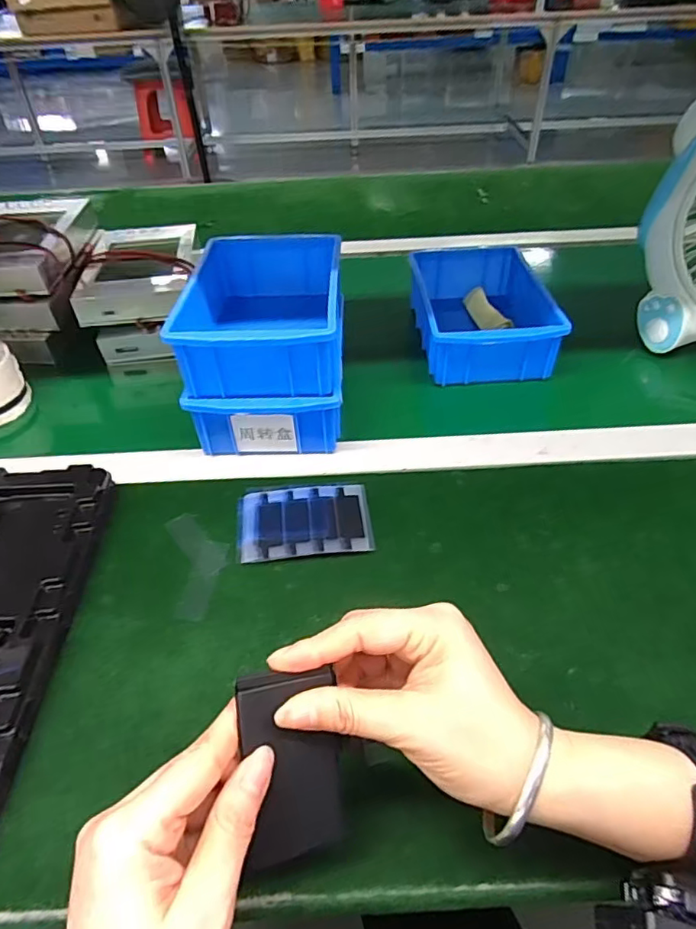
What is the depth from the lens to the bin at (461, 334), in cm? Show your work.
Opposite edges: (414, 320), (569, 320)
True size across the line of sight ≈ 17.1 cm
Size in pixels = 569 - 414 = 155 px
Focal length ≈ 560 px
Distance = focal length × true size / size in pixels = 560 × 17.1 / 155 = 61.8 cm
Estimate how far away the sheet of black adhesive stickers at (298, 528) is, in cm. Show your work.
Opposite edges: (238, 529), (369, 517)
True size across the line of sight ≈ 10.4 cm
Size in pixels = √((369 - 238)² + (529 - 517)²) = 132 px
Distance = focal length × true size / size in pixels = 560 × 10.4 / 132 = 44.1 cm
